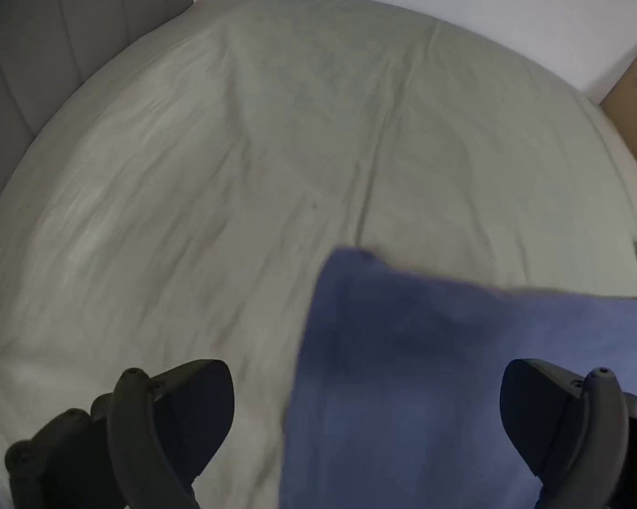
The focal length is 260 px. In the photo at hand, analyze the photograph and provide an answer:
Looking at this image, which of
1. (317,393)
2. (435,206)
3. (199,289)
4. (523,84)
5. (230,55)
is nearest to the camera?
(317,393)

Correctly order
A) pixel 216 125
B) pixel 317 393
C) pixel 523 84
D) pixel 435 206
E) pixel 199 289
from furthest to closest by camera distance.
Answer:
1. pixel 523 84
2. pixel 216 125
3. pixel 435 206
4. pixel 199 289
5. pixel 317 393

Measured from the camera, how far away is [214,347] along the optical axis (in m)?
0.15

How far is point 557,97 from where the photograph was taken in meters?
0.36

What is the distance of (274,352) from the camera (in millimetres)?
147

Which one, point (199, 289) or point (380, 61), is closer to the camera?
point (199, 289)

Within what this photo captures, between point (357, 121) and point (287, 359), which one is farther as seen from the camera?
point (357, 121)

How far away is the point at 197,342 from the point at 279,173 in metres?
0.13

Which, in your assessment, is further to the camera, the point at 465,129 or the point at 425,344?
the point at 465,129

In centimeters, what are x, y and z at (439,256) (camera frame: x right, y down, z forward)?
(8.7, 0.2, 17.4)

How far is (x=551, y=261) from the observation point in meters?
0.18

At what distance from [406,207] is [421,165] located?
0.05 m

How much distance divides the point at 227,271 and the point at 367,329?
0.10 metres

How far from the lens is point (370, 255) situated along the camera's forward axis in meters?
0.17

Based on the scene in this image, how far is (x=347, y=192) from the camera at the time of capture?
194 mm

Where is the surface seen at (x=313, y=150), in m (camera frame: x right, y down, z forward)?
(-0.006, -0.087, 0.211)

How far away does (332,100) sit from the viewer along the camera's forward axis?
243 mm

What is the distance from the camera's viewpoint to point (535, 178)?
220mm

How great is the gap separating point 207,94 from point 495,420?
396 millimetres

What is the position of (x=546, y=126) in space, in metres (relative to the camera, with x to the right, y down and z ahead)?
(0.365, -0.212, 0.280)

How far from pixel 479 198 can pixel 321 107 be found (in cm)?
17.8

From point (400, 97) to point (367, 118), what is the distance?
0.217 ft

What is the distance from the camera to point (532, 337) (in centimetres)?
14.8
